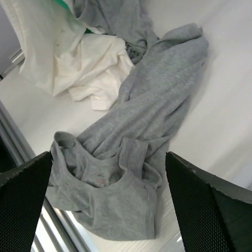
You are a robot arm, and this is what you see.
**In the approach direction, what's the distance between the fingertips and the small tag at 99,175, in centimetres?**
About 8.1 centimetres

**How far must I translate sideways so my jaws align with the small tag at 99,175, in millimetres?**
Left by 18 millimetres

